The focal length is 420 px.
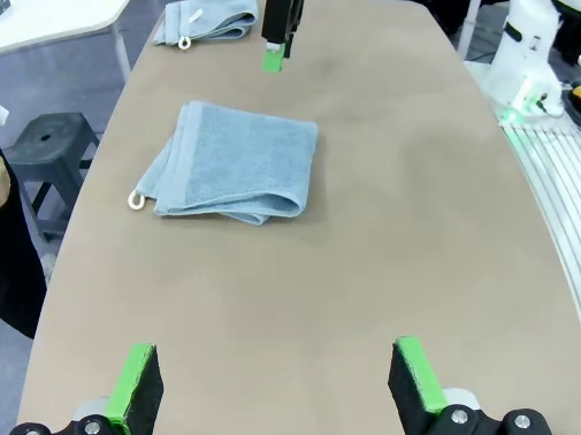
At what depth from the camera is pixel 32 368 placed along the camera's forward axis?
0.344m

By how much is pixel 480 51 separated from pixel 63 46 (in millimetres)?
2744

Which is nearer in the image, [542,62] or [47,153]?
[542,62]

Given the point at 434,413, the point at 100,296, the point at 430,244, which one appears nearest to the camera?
the point at 434,413

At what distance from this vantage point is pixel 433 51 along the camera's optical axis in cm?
72.1

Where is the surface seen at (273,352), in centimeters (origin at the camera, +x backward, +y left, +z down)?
(-37.0, 1.5, 12.4)

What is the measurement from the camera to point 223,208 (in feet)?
1.537

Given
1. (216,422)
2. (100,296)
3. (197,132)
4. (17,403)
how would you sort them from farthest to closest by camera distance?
1. (17,403)
2. (197,132)
3. (100,296)
4. (216,422)

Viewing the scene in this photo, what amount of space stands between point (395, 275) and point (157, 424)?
0.904ft

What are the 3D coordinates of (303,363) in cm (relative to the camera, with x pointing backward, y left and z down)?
(-36.5, -1.2, 13.3)

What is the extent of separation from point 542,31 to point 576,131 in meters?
0.278

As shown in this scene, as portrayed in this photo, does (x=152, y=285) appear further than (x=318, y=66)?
No

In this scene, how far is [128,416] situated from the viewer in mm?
93

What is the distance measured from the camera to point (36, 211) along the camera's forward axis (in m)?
1.460

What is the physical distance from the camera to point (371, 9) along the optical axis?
826mm

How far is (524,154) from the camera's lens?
2.491ft

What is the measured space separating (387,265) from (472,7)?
4.997 feet

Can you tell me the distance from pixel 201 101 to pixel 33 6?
91.4 cm

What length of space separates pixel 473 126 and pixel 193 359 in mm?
507

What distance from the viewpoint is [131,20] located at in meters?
2.687

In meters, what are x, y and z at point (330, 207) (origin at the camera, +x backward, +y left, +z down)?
(-0.478, -0.046, -0.011)

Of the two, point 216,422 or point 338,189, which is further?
point 338,189

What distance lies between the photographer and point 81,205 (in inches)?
18.79
